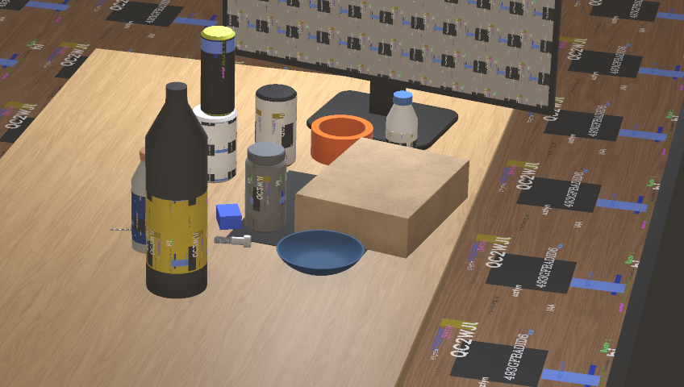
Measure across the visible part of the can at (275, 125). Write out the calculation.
Real size ≈ 6.5 cm
Endpoints: (255, 125), (296, 125)
Size in pixels = 296 − 255 = 41 px
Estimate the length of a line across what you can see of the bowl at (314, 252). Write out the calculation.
Real size ≈ 12.6 cm
Endpoints: (277, 252), (363, 252)
Size in pixels = 363 − 277 = 86 px
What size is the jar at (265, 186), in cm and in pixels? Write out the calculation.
Real size ≈ 13.7 cm
Endpoints: (264, 233), (266, 142)
Size in pixels = √((266 − 264)² + (233 − 142)²) = 91 px
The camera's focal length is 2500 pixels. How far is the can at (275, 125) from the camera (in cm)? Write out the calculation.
Distance from the camera = focal length × real size / size in pixels = 2500 × 6.5 / 41 = 396.3 cm
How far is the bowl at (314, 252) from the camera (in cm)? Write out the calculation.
Distance from the camera = focal length × real size / size in pixels = 2500 × 12.6 / 86 = 366.3 cm
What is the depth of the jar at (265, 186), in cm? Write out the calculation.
Distance from the camera = focal length × real size / size in pixels = 2500 × 13.7 / 91 = 376.4 cm
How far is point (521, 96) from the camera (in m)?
4.04
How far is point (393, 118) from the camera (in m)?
3.92
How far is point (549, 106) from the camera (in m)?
4.02
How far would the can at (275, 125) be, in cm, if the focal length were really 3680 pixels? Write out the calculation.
Distance from the camera = focal length × real size / size in pixels = 3680 × 6.5 / 41 = 583.4 cm
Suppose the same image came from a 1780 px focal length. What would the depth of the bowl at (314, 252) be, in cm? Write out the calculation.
Distance from the camera = focal length × real size / size in pixels = 1780 × 12.6 / 86 = 260.8 cm
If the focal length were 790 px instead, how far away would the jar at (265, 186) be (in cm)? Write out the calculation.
Distance from the camera = focal length × real size / size in pixels = 790 × 13.7 / 91 = 118.9 cm
